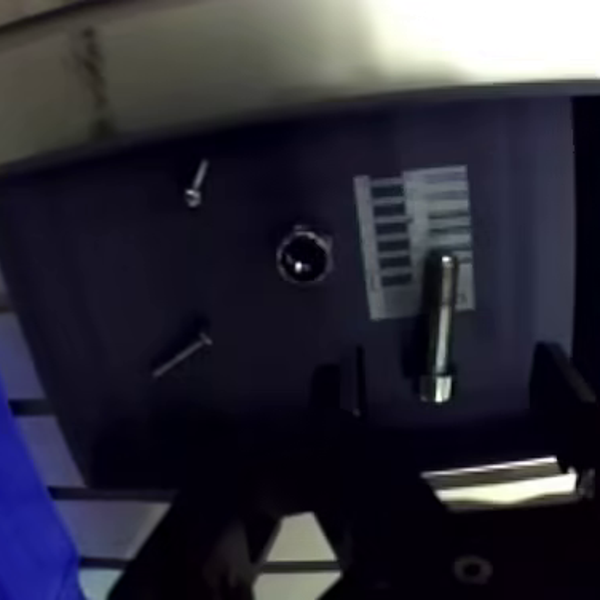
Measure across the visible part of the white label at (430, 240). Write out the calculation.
Physical size: about 3.6 cm
Edges: (361, 249), (472, 236)
Apparent size = sqrt((472 - 361)^2 + (249 - 236)^2) = 112 px
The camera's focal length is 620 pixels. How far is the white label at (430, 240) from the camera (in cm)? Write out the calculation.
Depth = focal length * physical size / apparent size = 620 * 3.6 / 112 = 19.9 cm
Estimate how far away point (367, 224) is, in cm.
19.5
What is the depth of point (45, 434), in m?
0.247
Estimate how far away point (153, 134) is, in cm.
16.7
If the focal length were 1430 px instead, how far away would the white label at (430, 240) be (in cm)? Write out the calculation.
Depth = focal length * physical size / apparent size = 1430 * 3.6 / 112 = 46.0 cm
